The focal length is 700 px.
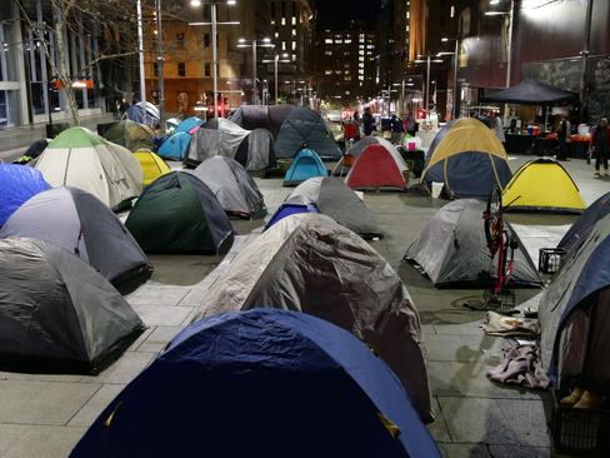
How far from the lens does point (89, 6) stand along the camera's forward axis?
99.2 ft

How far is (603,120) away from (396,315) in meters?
18.7

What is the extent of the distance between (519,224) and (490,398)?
29.9ft

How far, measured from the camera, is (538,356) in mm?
7906

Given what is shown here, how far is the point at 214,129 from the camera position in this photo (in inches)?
985

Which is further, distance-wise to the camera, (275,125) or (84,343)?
(275,125)

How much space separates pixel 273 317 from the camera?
15.4 feet

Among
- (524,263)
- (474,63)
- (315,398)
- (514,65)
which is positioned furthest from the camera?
(474,63)

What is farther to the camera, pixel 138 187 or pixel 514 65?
pixel 514 65

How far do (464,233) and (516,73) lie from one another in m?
36.3

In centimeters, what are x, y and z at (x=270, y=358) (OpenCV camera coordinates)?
(-22, 81, 439)

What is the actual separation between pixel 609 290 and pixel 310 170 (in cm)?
1528

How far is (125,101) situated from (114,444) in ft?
191

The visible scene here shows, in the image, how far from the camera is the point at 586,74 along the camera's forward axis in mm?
31342

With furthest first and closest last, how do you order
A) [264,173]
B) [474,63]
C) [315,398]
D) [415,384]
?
1. [474,63]
2. [264,173]
3. [415,384]
4. [315,398]

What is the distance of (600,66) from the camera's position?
30014 millimetres

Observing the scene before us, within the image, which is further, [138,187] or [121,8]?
[121,8]

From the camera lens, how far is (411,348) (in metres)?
6.74

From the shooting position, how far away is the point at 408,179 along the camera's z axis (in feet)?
70.6

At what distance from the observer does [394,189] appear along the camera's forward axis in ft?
68.3

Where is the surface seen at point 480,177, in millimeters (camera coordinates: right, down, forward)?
(4508, -1335, 18263)

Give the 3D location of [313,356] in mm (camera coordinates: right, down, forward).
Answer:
(50, 799, 4412)

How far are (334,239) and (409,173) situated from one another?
52.6 ft
